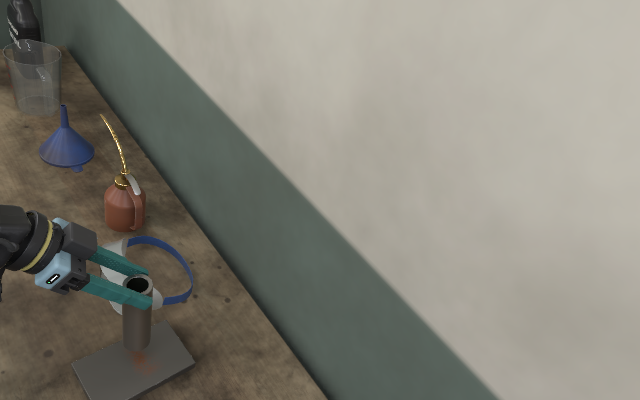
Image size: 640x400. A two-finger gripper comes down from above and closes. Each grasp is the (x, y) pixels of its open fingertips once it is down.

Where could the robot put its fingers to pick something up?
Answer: [[54, 116], [75, 117]]

